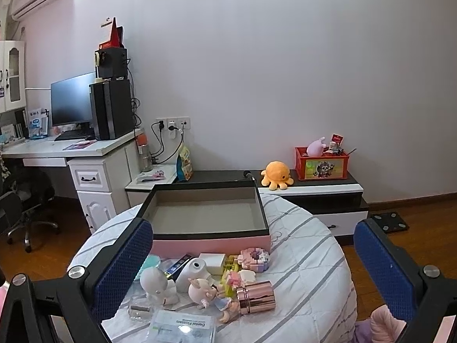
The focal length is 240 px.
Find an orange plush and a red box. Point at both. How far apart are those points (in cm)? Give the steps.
Orange plush: pixel (276, 175), depth ~ 140.5 cm
Red box: pixel (329, 166), depth ~ 147.6 cm
Offset across the image ~ 34.7 cm
Depth offset = 147.6 - 140.5 = 7.1 cm
Distance = sqrt(offset across the image**2 + depth offset**2) = sqrt(34.7**2 + 7.1**2) = 35.4 cm
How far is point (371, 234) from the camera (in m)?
0.091
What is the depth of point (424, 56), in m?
1.454
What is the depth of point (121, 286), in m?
0.071
